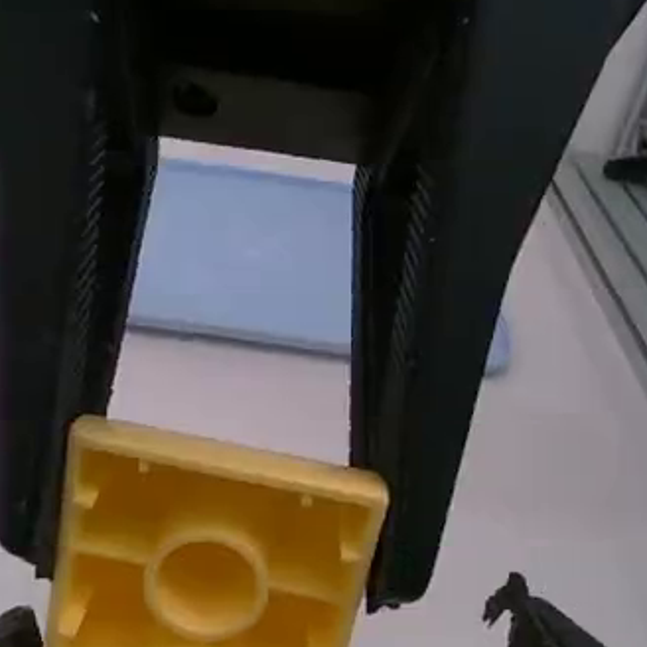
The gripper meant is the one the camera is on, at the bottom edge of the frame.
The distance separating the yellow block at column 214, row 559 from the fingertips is 2 cm.
